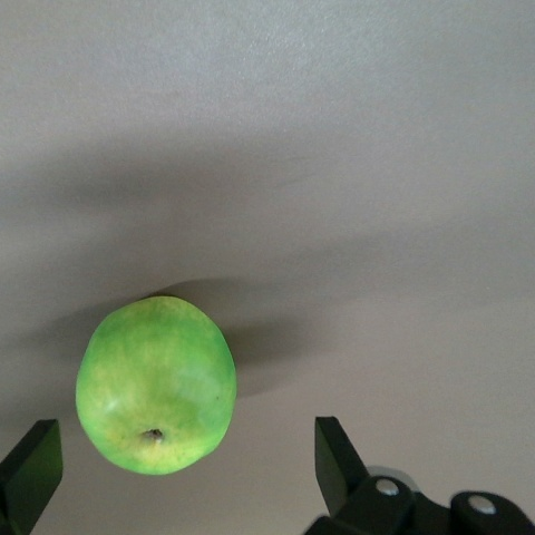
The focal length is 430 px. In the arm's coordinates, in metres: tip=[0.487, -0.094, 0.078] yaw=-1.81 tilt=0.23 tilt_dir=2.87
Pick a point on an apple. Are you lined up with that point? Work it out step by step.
Apple: pixel (155, 385)
Where the gripper would land: (191, 385)
Gap right in the image ≈ -0.016 m
Gap up in the image ≈ 0.002 m
Image right, in the arm's axes = (cos(yaw), sin(yaw)) = (cos(-1.81), sin(-1.81)) = (-0.237, -0.972)
Image up, in the arm's axes = (-sin(yaw), cos(yaw)) = (0.972, -0.237)
Move = gap right × image right + gap up × image up = -0.016 × (-0.237, -0.972) + 0.002 × (0.972, -0.237) = (0.006, 0.015) m
Target = tip + move = (0.487, -0.094) + (0.006, 0.015) = (0.493, -0.079) m
Distance to move = √(0.006² + 0.015²) = 0.016 m
Lined up (within 0.02 m)? 0.016 < 0.02, so yes
